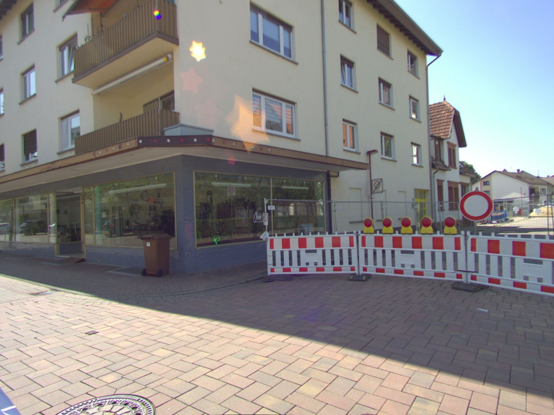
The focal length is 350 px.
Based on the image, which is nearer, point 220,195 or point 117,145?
point 117,145

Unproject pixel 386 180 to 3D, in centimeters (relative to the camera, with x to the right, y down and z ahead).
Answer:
(578, -138, 1872)

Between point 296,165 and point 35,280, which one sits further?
point 296,165

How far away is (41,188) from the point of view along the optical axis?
46.5 ft

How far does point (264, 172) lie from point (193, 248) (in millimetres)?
3650

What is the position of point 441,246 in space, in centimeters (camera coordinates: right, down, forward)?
(335, 76, 727)

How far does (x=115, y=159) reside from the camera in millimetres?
9549

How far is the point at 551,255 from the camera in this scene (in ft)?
19.6

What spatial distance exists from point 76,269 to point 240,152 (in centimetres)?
632

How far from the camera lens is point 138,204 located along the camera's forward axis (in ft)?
53.3

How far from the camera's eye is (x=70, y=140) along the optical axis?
13.0 metres

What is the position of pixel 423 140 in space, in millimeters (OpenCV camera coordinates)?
(9553, -4245, 23271)

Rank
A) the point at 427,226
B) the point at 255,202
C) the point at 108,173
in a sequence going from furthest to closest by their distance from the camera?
1. the point at 427,226
2. the point at 255,202
3. the point at 108,173

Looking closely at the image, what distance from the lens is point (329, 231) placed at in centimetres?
1433

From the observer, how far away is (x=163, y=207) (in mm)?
17257

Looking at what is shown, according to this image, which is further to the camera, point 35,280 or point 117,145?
point 35,280

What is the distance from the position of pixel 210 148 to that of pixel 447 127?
23314mm

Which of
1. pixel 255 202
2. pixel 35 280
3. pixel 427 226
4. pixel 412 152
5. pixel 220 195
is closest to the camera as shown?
pixel 35 280

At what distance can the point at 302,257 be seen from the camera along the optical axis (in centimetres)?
1176

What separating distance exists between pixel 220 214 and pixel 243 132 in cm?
550

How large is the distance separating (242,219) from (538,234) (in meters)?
16.1

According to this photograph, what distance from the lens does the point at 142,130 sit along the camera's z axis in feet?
29.9

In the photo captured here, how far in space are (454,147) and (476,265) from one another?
2132 centimetres
